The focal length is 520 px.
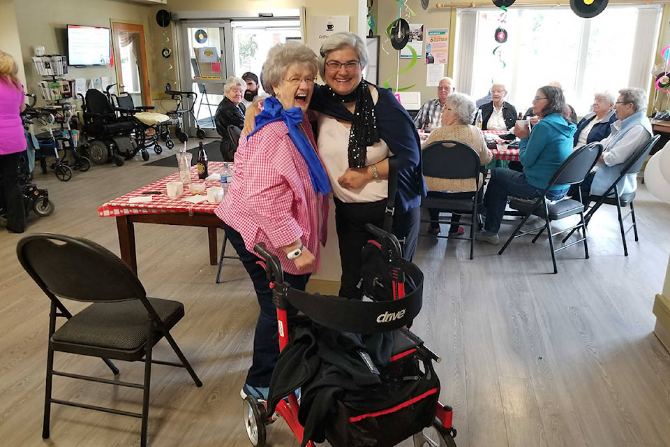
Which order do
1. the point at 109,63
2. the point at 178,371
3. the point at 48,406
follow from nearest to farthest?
the point at 48,406
the point at 178,371
the point at 109,63

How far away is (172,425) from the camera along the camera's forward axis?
2.03 m

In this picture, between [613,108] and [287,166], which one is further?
[613,108]

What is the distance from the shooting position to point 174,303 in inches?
82.3

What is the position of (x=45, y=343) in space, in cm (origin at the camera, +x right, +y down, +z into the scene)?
(-146, 60, 261)

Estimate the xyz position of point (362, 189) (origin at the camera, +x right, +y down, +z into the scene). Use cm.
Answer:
(11, -13, 204)

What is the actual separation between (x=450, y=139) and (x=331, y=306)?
8.54ft

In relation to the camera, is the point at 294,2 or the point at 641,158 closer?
the point at 641,158

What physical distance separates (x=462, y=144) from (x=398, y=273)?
2.05m

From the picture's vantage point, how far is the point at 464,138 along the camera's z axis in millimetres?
3627

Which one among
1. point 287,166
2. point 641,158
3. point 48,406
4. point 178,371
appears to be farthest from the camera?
point 641,158

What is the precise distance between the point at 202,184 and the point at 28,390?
4.15ft

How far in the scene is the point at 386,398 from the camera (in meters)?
1.41

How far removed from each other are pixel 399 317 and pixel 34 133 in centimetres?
678

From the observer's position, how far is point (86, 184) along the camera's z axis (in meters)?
6.05

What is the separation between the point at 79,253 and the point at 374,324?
0.99m

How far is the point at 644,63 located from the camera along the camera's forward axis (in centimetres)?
692

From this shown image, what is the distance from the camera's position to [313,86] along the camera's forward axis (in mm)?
1860

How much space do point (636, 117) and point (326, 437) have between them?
3.72m

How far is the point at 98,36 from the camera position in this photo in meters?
7.90

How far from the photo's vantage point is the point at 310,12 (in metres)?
3.17

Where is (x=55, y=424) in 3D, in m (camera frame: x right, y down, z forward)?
(-1.10, 0.79, 2.04)

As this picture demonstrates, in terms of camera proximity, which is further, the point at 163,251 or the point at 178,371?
the point at 163,251
